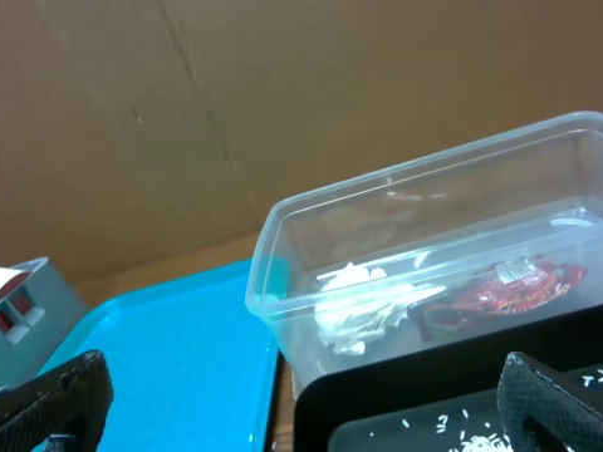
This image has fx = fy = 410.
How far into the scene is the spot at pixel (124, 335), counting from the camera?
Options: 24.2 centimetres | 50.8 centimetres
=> 50.8 centimetres
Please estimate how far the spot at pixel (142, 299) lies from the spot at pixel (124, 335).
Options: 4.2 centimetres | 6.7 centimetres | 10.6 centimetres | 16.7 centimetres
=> 6.7 centimetres
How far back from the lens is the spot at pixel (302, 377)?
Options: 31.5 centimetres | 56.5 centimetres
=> 31.5 centimetres
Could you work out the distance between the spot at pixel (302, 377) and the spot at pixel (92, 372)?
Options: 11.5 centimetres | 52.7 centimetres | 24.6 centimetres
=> 24.6 centimetres
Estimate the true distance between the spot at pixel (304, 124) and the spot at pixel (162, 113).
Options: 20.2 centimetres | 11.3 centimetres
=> 20.2 centimetres
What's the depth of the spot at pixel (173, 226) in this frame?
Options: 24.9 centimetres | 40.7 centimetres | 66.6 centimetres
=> 66.6 centimetres
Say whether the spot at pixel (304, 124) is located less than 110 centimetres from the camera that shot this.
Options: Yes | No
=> Yes
